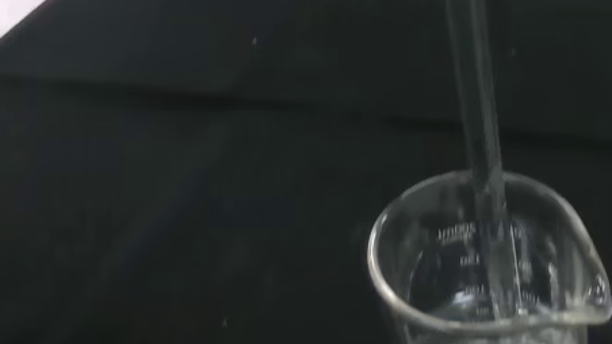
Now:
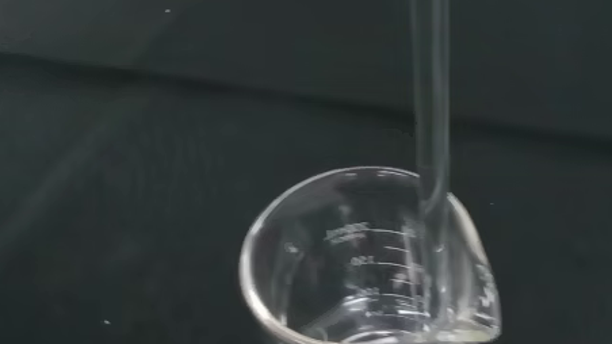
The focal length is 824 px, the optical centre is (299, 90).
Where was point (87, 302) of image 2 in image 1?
[204, 308]
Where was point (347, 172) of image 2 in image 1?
[457, 177]
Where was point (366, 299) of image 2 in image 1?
[474, 297]
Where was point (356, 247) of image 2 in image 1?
[465, 246]
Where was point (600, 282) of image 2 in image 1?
out of view
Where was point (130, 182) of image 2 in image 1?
[234, 198]
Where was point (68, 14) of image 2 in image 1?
[161, 46]
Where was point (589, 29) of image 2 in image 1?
out of view
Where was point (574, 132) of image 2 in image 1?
out of view
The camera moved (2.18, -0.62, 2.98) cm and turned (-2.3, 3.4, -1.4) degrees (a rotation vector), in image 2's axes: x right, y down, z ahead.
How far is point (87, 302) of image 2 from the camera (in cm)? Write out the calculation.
Match in image 1: (204, 308)
Lens distortion: small
Corrected for the turn = (204, 308) rotated by (2.3, -3.4, 1.4) degrees = (150, 272)
Parallax in x = 150 − 87 = 63 px
Pixels from centre = 150 − 299 = -149 px
Depth = (focal length × move right − pixels from centre × move ahead) / parallax = (824 × 2.18 − (-149) × 2.98) / 63 = (1796.32 − (-444.02)) / 63 = 2240.34 / 63 = 35.6 cm
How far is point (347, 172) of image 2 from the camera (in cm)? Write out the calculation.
Match in image 1: (457, 177)
Lens distortion: small
Corrected for the turn = (457, 177) rotated by (2.3, -3.4, 1.4) degrees = (405, 146)
Parallax in x = 405 − 347 = 58 px
Pixels from centre = 405 − 299 = 106 px
Depth = (focal length × move right − pixels from centre × move ahead) / parallax = (824 × 2.18 − 106 × 2.98) / 58 = (1796.32 − 315.88) / 58 = 1480.44 / 58 = 25.5 cm
